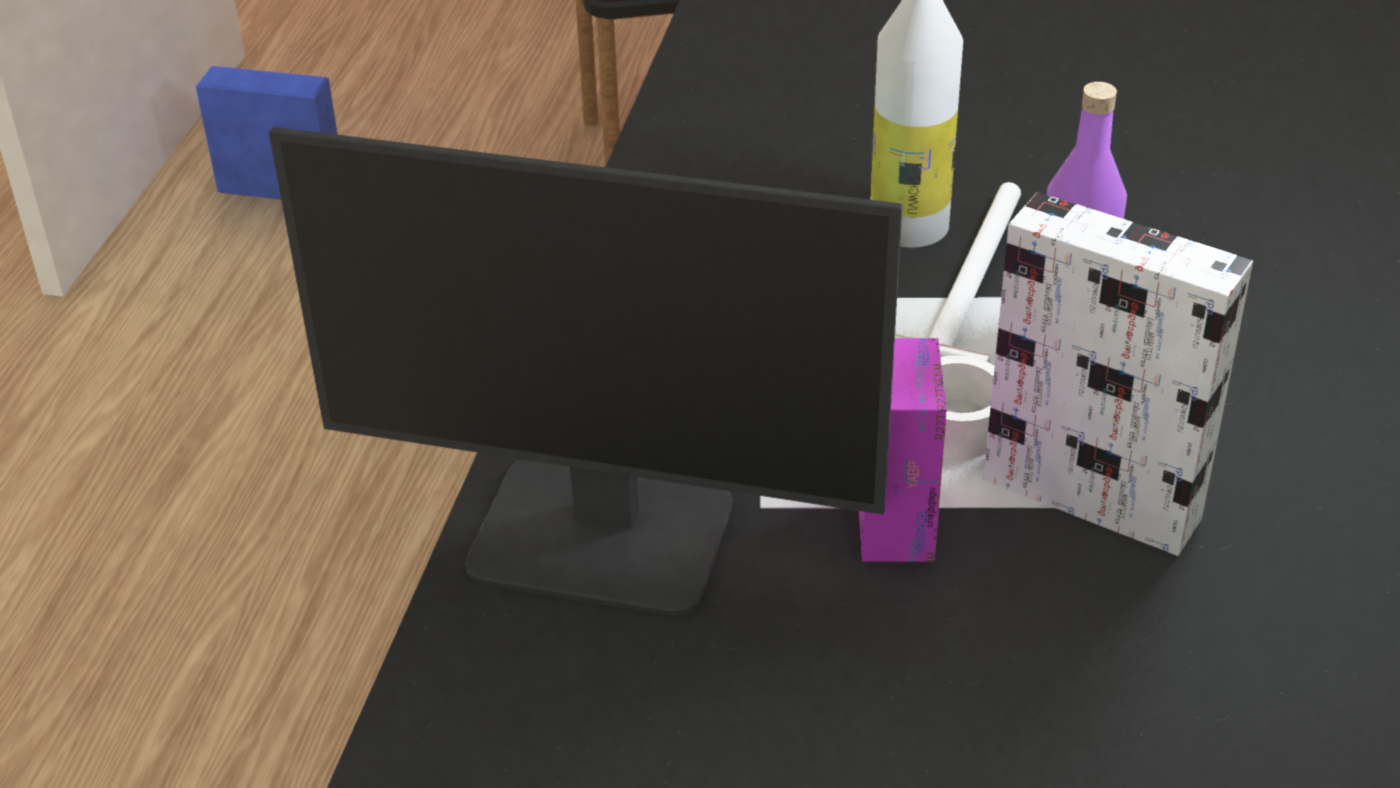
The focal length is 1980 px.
[INFO] dist the box @ (911, 458) to the monitor @ (598, 347): 0.29 meters.
[INFO] dist pixel (931, 539) to pixel (879, 219): 0.37 meters.
[INFO] dist pixel (136, 270) to pixel (647, 350): 1.91 meters.
[INFO] dist pixel (458, 460) to pixel (1101, 467): 1.37 meters.
